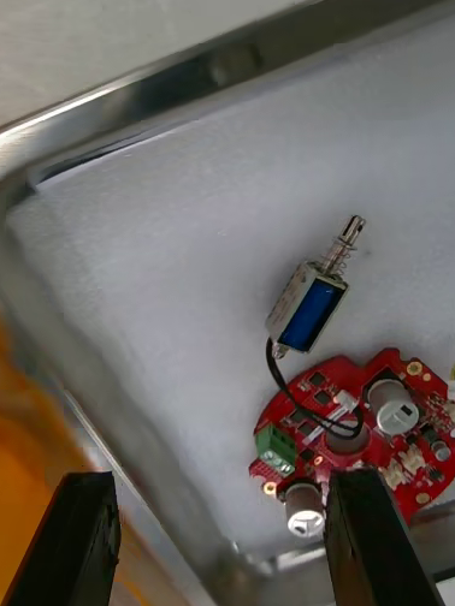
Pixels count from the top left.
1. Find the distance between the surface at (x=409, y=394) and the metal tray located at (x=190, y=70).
14.3 cm
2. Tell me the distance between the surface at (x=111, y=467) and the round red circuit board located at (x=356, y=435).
10.3 cm
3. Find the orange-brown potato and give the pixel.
I can't answer that: there isn't an orange-brown potato in the photo.
